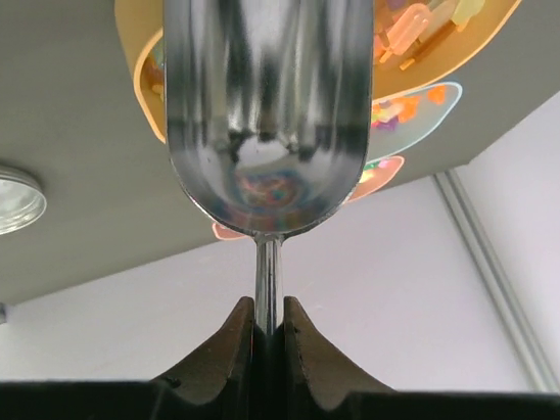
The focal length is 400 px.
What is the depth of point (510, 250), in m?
0.641
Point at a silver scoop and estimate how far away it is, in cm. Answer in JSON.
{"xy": [268, 77], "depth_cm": 10.5}
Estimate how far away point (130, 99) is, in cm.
23.0
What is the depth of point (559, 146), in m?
0.511
